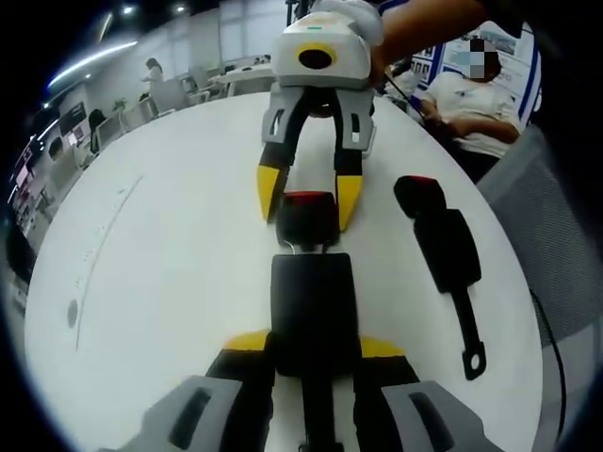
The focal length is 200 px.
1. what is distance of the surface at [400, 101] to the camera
Along the camera's viewing axis, the surface at [400, 101] is 129.4 centimetres out.
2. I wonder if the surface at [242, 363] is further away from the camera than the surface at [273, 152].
no
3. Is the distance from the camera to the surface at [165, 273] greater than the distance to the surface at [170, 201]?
no
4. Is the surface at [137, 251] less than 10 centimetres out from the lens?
no
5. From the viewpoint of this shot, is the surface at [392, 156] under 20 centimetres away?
no
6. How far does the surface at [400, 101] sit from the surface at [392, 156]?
A straight line from the surface at [392, 156] to the surface at [400, 101] would be 165.4 centimetres long.
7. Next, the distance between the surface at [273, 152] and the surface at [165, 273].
The estimated distance from the surface at [165, 273] to the surface at [273, 152] is 14.9 centimetres.
